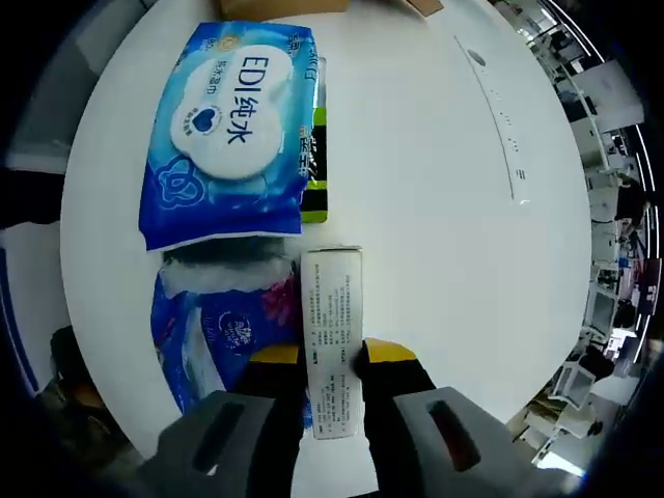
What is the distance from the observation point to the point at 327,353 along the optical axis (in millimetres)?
96

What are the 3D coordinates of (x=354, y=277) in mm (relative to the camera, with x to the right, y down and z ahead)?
(10, 15, 102)

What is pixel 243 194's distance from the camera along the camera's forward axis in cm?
10.7

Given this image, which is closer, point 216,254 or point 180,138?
point 180,138

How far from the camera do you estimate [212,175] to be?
10.2 centimetres

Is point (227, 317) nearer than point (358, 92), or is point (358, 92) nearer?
point (227, 317)

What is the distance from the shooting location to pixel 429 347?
17.5 centimetres

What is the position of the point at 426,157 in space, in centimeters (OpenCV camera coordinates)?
(8.4, -7.9, 17.2)

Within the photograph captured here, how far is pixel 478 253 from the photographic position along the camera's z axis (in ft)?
0.603

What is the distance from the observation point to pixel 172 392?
8.2cm

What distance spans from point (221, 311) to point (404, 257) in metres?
0.136

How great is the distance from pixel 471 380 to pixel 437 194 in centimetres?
22.6

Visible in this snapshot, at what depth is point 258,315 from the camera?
0.101 metres

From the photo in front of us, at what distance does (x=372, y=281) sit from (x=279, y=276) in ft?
0.260

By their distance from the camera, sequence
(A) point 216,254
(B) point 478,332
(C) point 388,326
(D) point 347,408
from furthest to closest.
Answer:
(B) point 478,332 > (C) point 388,326 > (A) point 216,254 > (D) point 347,408

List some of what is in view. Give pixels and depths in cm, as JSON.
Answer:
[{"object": "counter", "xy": [446, 208], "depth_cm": 17.6}, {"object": "green-edged packet", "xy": [315, 166], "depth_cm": 15.1}, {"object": "slim white carton", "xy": [335, 337], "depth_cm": 9.8}, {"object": "blue wipes pack", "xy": [229, 130], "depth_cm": 10.2}]

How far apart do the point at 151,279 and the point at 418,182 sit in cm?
23.8

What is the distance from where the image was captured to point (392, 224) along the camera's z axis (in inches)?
6.53
